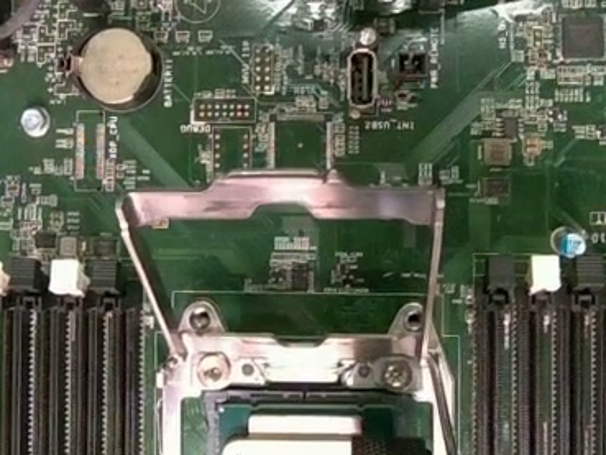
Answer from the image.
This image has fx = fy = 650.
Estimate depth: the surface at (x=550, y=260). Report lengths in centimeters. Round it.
about 15 centimeters
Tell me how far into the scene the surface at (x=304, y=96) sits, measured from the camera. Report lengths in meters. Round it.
about 0.17 meters
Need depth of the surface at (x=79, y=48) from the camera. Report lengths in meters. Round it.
about 0.17 meters
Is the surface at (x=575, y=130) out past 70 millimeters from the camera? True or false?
true
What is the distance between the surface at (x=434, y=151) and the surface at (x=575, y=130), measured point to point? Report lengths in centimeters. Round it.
about 4 centimeters
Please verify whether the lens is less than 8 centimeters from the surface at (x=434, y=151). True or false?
false
